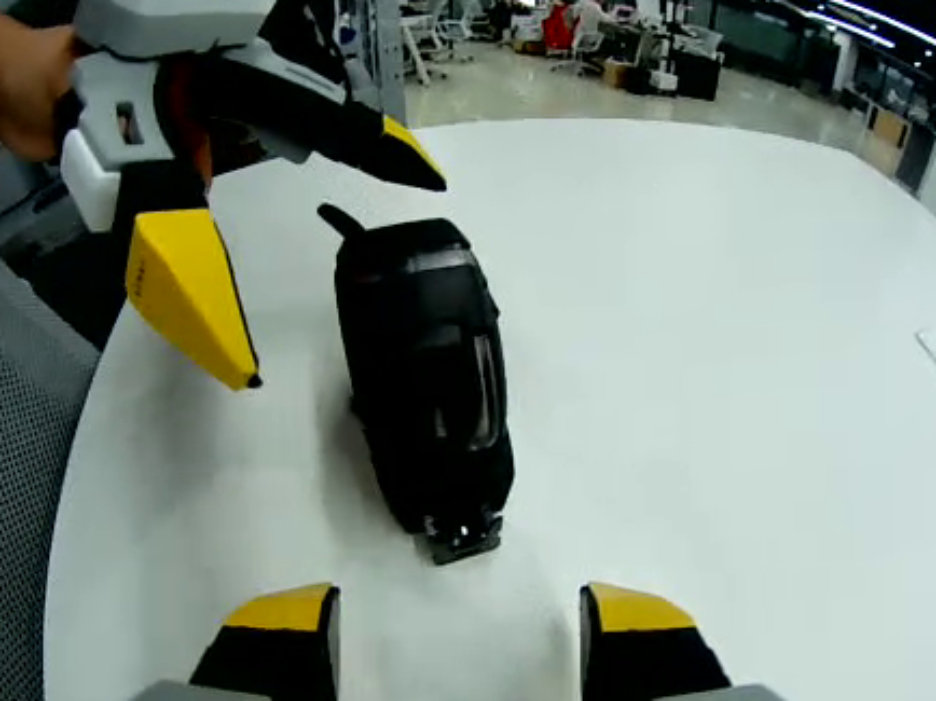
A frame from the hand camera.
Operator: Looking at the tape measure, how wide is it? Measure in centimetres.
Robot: 4.7
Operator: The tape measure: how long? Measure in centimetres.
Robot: 11.3
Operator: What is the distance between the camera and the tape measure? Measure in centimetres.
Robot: 12.6
